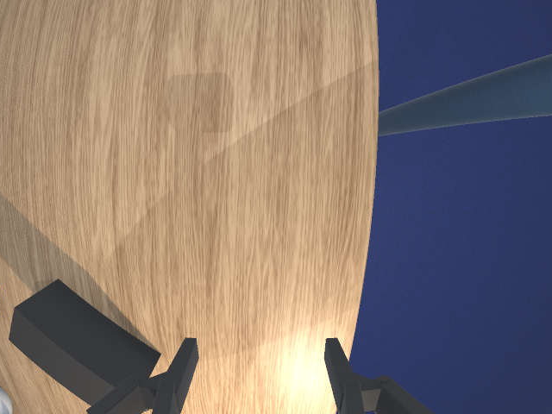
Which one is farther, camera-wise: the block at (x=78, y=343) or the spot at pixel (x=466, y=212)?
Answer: spot at pixel (x=466, y=212)
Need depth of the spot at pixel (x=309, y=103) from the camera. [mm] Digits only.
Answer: 273
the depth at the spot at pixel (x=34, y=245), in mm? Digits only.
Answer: 290
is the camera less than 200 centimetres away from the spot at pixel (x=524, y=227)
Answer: Yep.
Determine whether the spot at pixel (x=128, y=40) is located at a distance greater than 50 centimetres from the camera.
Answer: Nope.
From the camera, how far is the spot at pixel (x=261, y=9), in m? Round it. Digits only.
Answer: 0.26
